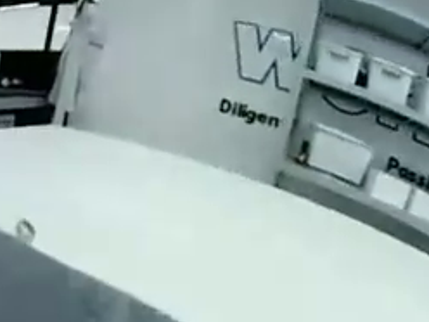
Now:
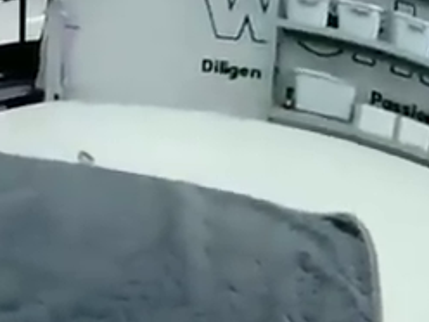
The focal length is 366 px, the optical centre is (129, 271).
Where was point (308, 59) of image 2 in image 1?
[330, 115]
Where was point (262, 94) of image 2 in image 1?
[276, 144]
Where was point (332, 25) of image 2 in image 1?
[361, 83]
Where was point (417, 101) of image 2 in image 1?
out of view
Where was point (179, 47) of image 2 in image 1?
[200, 82]
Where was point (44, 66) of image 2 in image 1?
[59, 81]
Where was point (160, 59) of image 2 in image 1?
[178, 92]
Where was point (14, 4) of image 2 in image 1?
[46, 11]
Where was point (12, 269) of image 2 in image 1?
out of view
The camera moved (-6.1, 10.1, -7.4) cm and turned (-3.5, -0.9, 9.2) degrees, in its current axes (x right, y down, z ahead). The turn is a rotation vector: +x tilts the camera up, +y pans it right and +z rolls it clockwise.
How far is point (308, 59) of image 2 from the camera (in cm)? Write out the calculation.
Match in image 1: (330, 115)
Lens distortion: too large to triangulate
Depth ~ 207.3 cm
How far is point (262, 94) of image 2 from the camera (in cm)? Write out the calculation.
Match in image 1: (276, 144)
Lens distortion: too large to triangulate
Depth ~ 235.2 cm
